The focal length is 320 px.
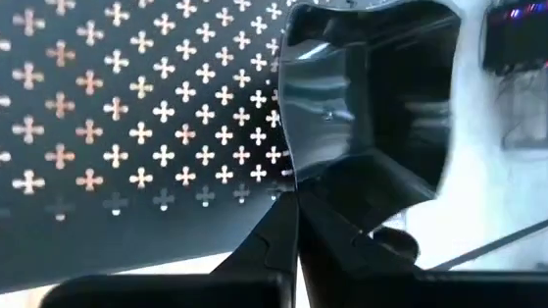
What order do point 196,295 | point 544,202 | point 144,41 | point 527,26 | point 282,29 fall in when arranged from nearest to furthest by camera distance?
point 196,295, point 144,41, point 282,29, point 527,26, point 544,202

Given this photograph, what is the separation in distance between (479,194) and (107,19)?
8.556ft

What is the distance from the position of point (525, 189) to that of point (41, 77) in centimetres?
332.8

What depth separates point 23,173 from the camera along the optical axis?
9.1cm

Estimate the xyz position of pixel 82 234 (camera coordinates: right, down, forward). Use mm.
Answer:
(-62, 26, 101)

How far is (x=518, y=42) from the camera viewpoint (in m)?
2.159

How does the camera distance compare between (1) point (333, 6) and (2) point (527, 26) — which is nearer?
(1) point (333, 6)

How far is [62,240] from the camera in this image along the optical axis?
0.098m

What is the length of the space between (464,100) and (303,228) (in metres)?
2.399

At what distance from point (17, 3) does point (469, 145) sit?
8.100ft

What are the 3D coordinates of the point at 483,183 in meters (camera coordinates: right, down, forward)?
(1.481, 0.211, 2.243)

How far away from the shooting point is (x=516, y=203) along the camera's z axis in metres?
2.535

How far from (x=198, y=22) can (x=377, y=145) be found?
4.00 inches

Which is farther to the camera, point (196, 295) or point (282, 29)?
point (282, 29)

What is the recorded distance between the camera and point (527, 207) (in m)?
2.649

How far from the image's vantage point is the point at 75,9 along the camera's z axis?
0.320ft

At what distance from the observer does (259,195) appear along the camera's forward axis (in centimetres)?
13.7

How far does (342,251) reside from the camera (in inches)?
2.57

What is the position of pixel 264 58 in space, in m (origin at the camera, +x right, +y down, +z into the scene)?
(-0.004, -0.042, 0.137)

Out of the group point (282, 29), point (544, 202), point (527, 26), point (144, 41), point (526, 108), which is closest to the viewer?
point (144, 41)

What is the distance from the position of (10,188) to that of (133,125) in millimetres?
39

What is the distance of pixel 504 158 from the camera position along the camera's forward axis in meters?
2.414

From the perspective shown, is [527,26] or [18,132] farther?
[527,26]
